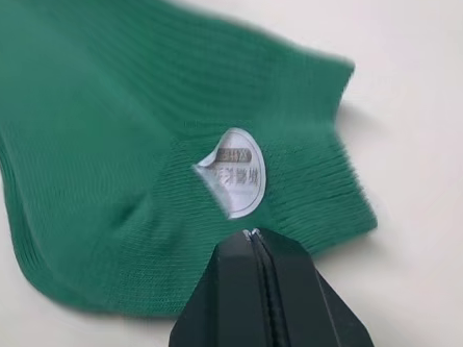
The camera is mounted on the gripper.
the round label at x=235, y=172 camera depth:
115 mm.
